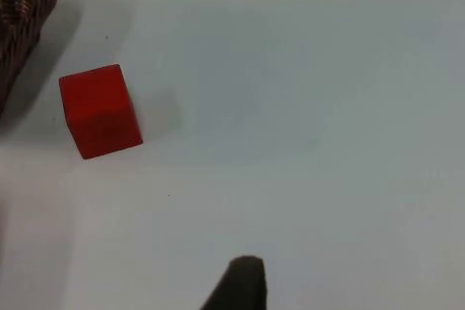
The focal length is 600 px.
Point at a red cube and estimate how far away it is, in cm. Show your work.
Pixel: (99, 111)
Edges: (88, 71), (110, 151)
Size in pixels = sqrt((110 - 88)**2 + (151 - 71)**2) = 83 px
True size ~ 6.7 cm
Distance from the camera = focal length * true size / size in pixels = 600 * 6.7 / 83 = 48.4 cm
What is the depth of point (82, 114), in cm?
45.4
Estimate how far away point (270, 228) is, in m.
0.44
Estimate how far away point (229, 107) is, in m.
0.52
